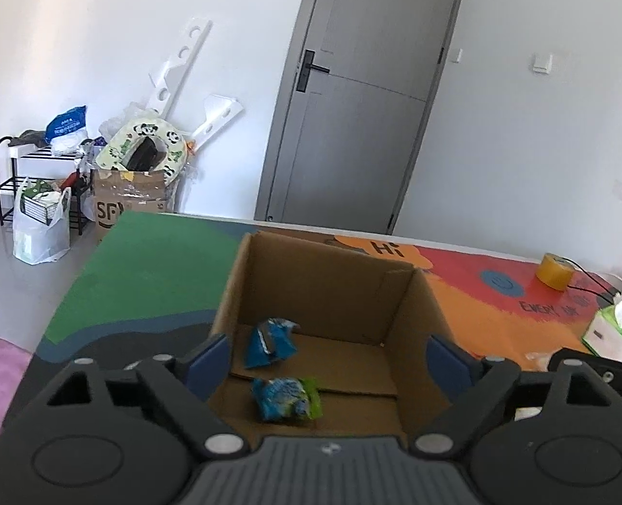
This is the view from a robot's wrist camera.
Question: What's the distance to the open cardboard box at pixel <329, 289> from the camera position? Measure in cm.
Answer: 32.2 centimeters or so.

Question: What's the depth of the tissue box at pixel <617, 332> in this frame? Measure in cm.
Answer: That's 38.1 centimeters.

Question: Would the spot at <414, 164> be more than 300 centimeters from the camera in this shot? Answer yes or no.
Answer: No.

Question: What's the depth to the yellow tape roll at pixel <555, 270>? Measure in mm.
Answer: It's about 610 millimeters away.

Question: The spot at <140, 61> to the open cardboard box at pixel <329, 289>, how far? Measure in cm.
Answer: Estimated: 182.4 centimeters.

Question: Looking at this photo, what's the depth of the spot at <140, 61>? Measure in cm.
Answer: Depth: 152.2 centimeters.

